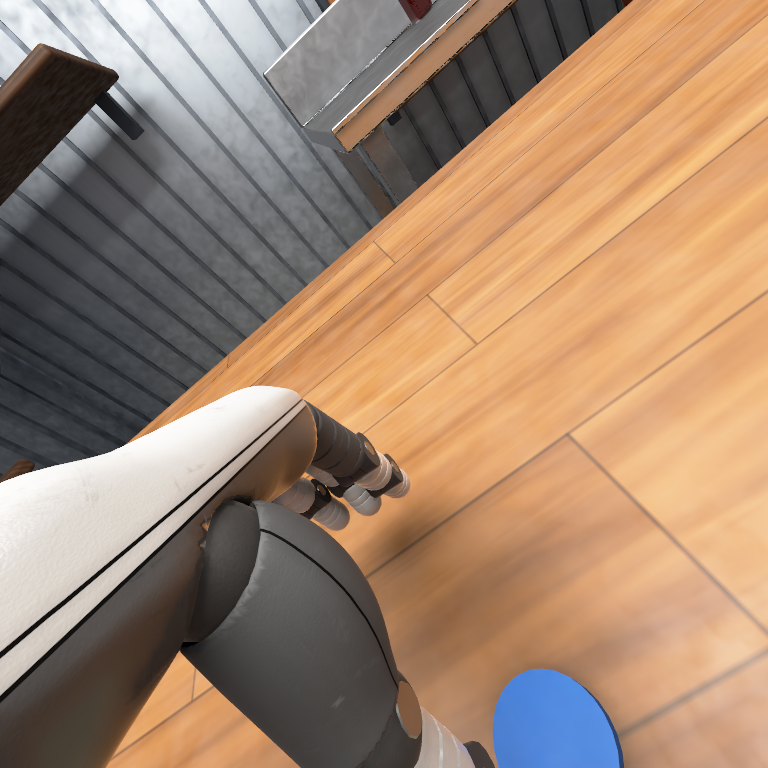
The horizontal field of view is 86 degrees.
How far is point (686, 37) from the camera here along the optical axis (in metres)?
0.515

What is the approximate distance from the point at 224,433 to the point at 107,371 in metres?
3.030

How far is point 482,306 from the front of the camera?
428mm

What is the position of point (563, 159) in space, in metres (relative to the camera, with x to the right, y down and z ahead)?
(0.225, -0.282, 0.513)

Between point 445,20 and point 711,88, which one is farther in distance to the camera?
point 445,20

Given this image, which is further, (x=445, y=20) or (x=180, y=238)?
(x=180, y=238)

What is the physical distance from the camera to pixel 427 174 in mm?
2489

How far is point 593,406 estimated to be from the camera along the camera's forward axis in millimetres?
284

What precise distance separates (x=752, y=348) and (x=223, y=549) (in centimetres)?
30.5

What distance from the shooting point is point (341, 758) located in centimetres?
9.7

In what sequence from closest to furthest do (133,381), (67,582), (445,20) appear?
(67,582) → (445,20) → (133,381)

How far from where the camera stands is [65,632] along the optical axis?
6.1 cm

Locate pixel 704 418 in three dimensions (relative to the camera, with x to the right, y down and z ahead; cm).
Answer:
(18.6, 2.0, 23.7)

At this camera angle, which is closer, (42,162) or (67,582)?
(67,582)

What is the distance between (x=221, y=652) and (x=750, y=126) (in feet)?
1.727

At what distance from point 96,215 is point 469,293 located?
2465 mm

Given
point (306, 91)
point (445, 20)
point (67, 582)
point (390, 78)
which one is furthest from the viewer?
point (306, 91)

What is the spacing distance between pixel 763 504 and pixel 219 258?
2643 mm

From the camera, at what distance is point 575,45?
2333 millimetres

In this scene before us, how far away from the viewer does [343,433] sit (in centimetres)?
20.1

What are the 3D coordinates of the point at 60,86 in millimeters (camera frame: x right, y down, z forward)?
(-1094, -1006, 1382)

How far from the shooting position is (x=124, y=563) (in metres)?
0.073

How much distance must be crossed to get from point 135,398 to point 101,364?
30.7 cm
